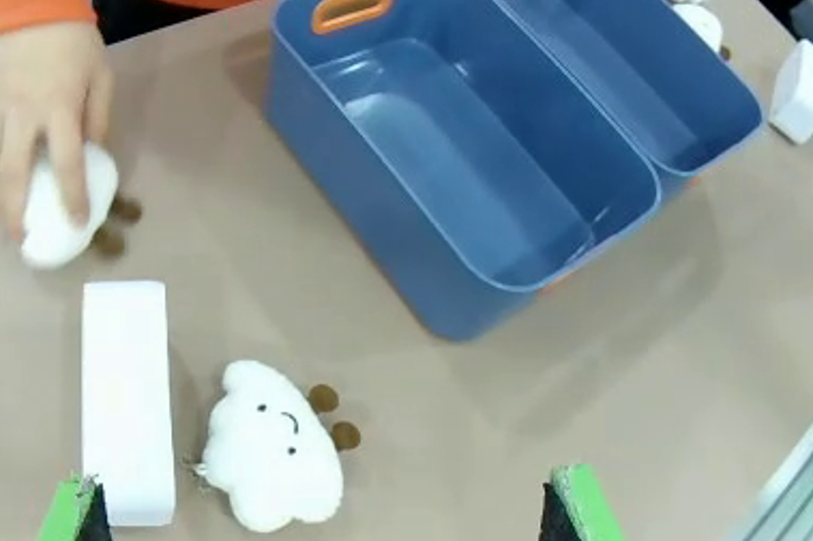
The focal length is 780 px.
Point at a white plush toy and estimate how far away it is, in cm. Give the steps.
Position in the image: (271, 456)
Edges: (220, 401), (325, 518)
Size in pixels = √((325 − 220)² + (518 − 401)²) = 157 px
Physical size ≈ 9.2 cm
Distance = focal length × physical size ÷ size in pixels = 780 × 9.2 ÷ 157 = 45.7 cm
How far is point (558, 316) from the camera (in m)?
0.583
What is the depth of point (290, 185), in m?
0.581
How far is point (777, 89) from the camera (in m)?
0.807
